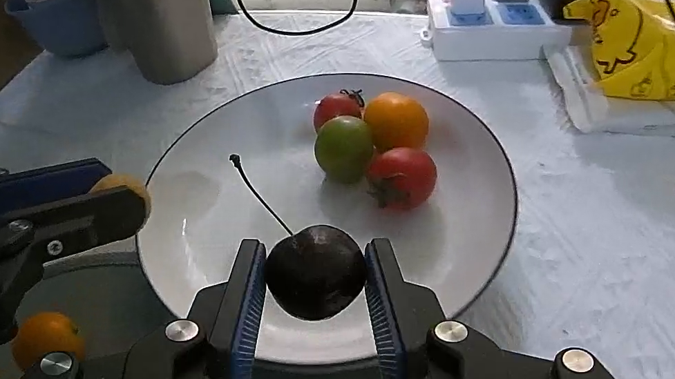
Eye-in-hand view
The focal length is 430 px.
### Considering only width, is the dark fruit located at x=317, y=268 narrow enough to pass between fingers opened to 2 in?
yes

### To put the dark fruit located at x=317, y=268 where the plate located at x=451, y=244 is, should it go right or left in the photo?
right

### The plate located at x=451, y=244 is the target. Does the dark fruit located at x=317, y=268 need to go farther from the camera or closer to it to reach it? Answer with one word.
farther

